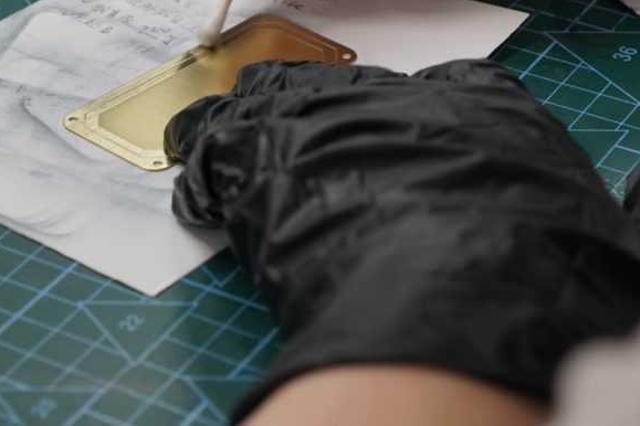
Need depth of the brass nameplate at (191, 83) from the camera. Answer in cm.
50.0 cm or so.

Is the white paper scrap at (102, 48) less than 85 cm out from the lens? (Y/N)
Y

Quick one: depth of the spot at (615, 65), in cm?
51.1 cm, roughly.

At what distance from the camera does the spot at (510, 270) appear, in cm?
Somewhere near 39.1 cm.

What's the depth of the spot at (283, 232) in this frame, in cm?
Looks like 41.9 cm.

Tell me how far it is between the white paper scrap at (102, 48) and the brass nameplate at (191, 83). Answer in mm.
About 27 mm apart.

